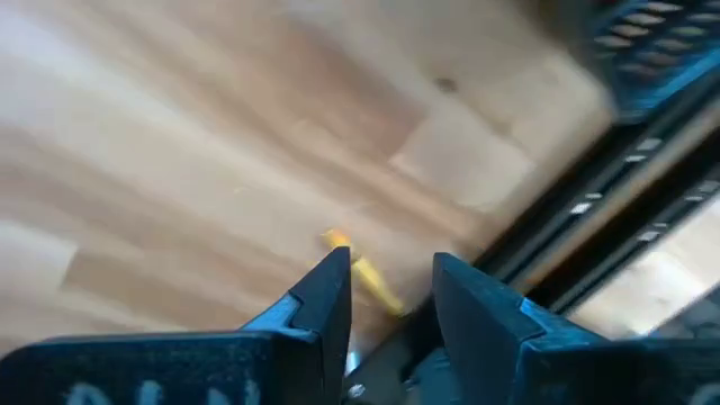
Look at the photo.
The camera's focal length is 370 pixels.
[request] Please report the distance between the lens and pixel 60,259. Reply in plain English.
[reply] I'd say 19.8 cm.
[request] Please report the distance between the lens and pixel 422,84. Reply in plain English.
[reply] I'd say 17.5 cm.
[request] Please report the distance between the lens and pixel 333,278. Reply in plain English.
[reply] I'd say 8.3 cm.
